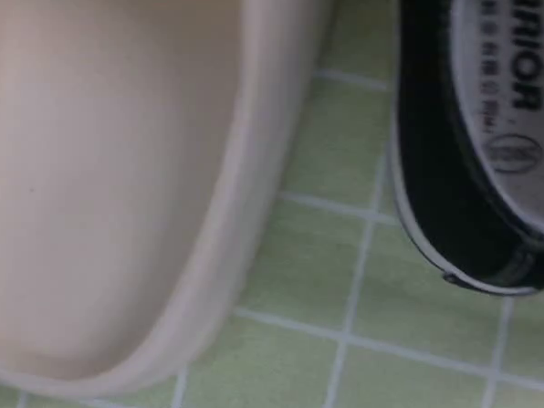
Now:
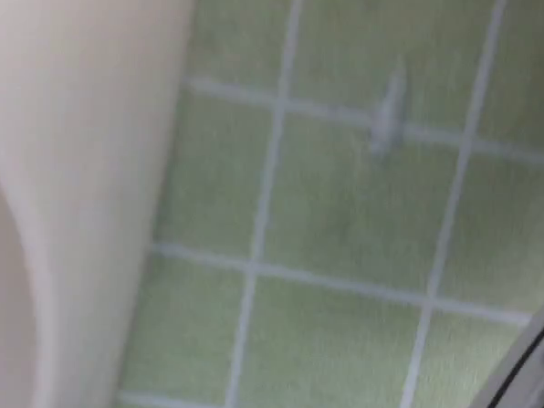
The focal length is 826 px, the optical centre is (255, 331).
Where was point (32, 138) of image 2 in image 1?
out of view
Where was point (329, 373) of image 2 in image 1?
hidden
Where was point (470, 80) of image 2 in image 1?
out of view
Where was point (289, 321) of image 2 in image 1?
hidden
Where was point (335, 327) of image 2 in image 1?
hidden
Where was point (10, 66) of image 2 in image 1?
out of view
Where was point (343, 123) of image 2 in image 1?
out of view
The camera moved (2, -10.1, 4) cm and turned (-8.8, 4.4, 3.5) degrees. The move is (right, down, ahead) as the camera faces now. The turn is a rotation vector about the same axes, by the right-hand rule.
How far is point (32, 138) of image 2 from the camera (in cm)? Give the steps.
Match in image 1: out of view, so can't triangulate
Depth ≈ 14.6 cm
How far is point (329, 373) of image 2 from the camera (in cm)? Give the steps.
Match in image 1: hidden, so can't triangulate
Depth ≈ 21.8 cm
